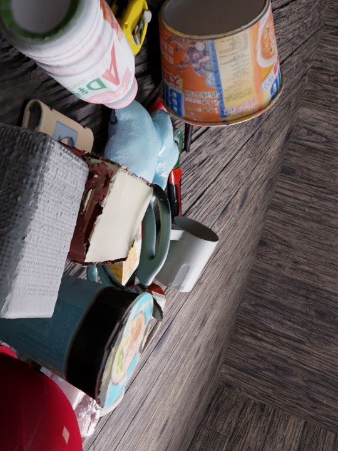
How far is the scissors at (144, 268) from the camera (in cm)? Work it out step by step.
Opposite edges: (156, 185), (95, 281)
Physical size across the view ≈ 12.4 cm
Size in the image = √((156 − 95)² + (281 − 185)²) = 114 px
Focal length ≈ 570 px
Distance = focal length × physical size ÷ size in the image = 570 × 12.4 ÷ 114 = 62.0 cm
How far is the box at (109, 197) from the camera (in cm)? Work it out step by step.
Opposite edges: (85, 151), (85, 265)
Physical size across the view ≈ 10.0 cm
Size in the image = 265 − 151 = 114 px
Distance = focal length × physical size ÷ size in the image = 570 × 10.0 ÷ 114 = 50.0 cm
